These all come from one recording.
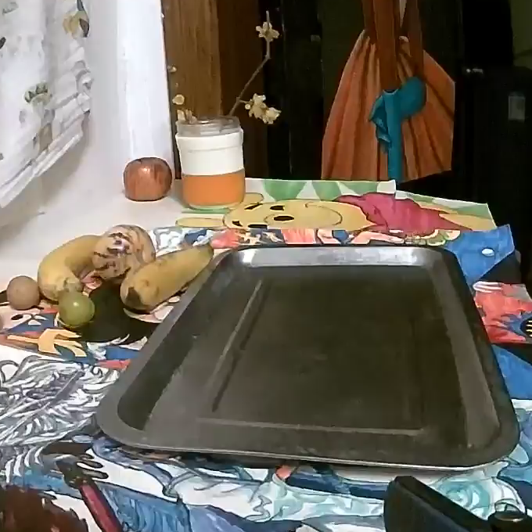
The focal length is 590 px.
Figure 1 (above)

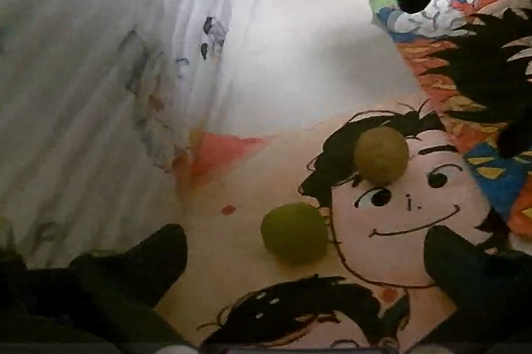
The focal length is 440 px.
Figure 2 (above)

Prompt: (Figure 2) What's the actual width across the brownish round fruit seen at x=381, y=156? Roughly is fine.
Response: Best guess: 3 centimetres.

